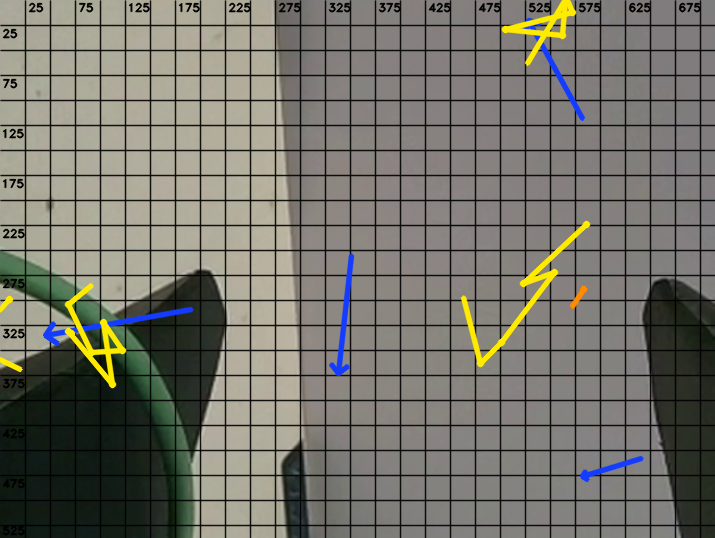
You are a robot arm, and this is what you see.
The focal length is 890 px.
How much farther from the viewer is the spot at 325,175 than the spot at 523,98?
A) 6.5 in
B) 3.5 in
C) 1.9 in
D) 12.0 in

B

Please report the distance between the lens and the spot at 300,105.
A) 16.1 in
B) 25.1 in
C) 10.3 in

B

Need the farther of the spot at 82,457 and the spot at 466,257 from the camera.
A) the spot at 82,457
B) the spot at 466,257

B

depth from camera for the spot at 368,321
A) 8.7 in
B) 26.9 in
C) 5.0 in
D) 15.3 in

B

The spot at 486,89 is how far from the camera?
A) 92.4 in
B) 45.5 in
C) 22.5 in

C

